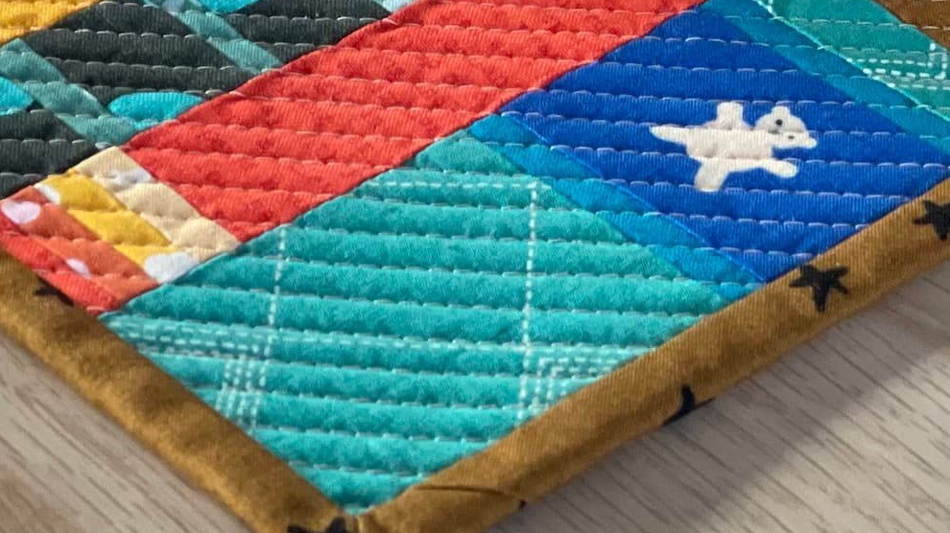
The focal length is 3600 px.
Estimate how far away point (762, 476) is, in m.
0.481
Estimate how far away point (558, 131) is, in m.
0.519
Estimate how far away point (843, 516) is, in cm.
47.6
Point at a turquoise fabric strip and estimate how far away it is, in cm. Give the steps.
Location: (413, 316)
Edges: (153, 359), (733, 287)
Size in pixels = √((733 − 153)² + (359 − 287)²) = 584 px
Physical size ≈ 8.0 cm
Depth = focal length × physical size / size in pixels = 3600 × 8.0 / 584 = 49.3 cm
